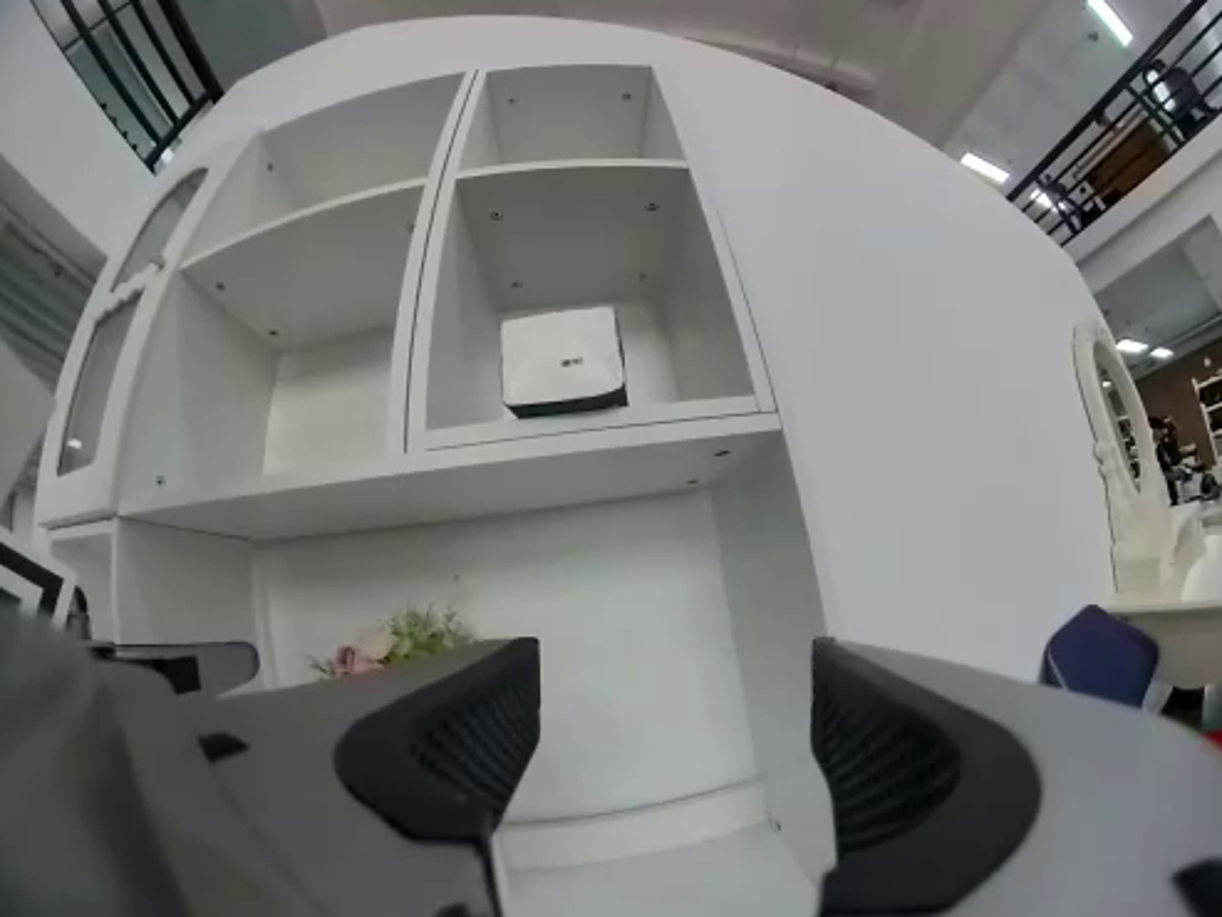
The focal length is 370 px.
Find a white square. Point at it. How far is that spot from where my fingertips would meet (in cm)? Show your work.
Where the fingertips would meet: at (646, 637), depth: about 10.7 cm
White square: at (566, 360), depth: about 25.2 cm
Ahead = object depth - fingertip depth = 25.2 - 10.7 = 14.5 cm
Right of the fingertips: about -6.5 cm
Down from the fingertips: about -12.4 cm
Distance = sqrt(ahead^2 + right^2 + down^2) = sqrt(14.5^2 + (-6.5)^2 + (-12.4)^2) = 20.2 cm
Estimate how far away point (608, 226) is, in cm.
41.9
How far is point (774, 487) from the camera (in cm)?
31.3
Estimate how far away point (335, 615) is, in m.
0.389
